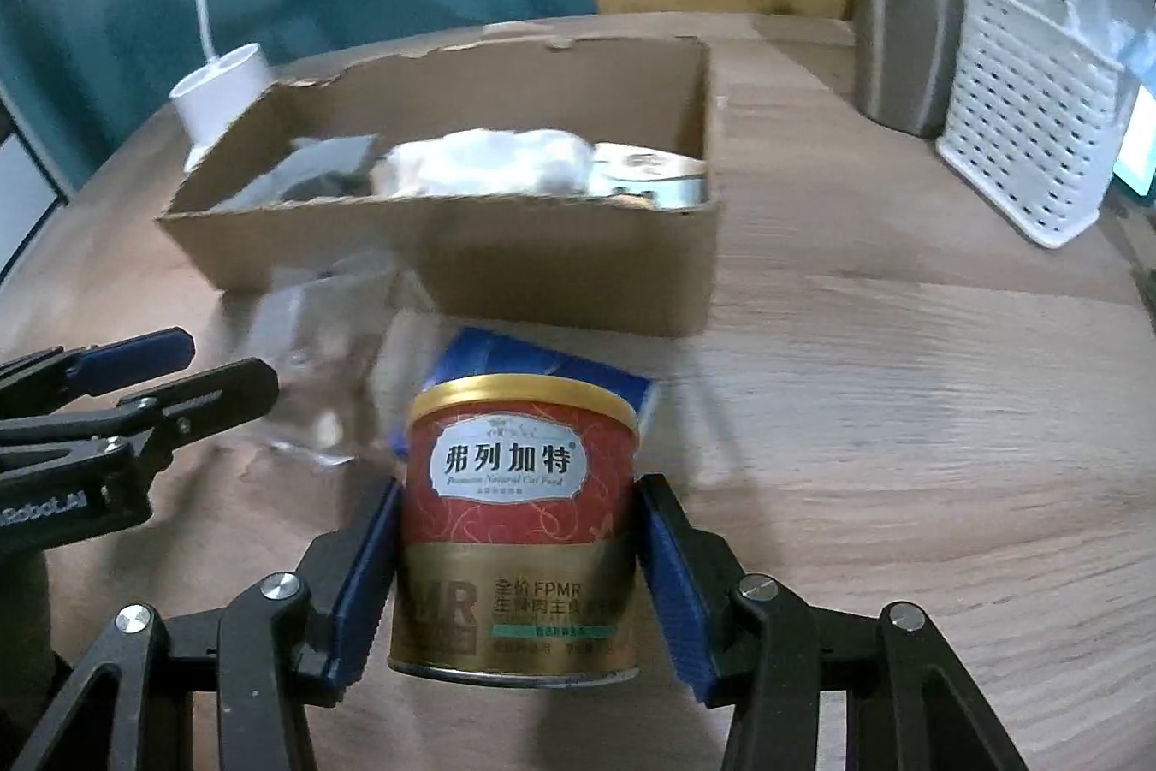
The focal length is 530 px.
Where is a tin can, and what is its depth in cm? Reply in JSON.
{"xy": [517, 542], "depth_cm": 9.0}
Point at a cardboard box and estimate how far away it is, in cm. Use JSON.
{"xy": [550, 259], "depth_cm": 17.2}
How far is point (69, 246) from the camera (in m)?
0.39
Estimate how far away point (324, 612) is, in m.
0.07
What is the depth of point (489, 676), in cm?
8.0
